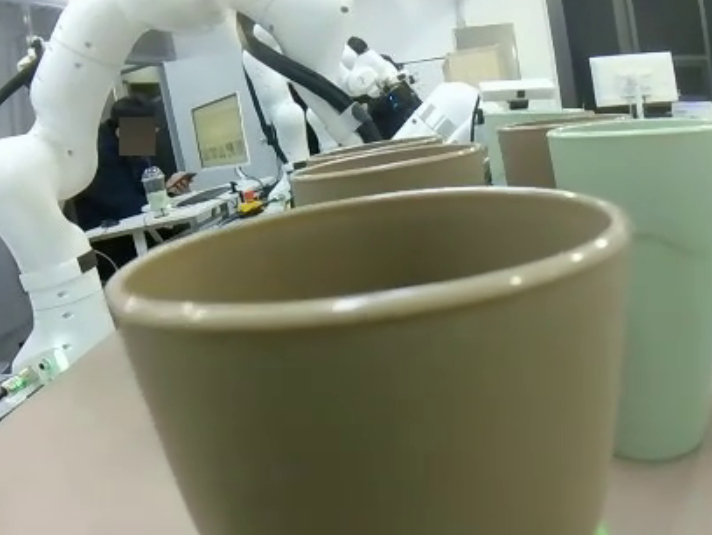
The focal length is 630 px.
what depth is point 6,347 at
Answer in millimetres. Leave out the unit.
4012

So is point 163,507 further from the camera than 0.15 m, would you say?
Yep

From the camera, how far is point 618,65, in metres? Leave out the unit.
4.585

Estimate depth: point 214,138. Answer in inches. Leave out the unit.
135.3

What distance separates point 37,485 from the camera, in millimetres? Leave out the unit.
367

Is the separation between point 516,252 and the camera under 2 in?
Nope

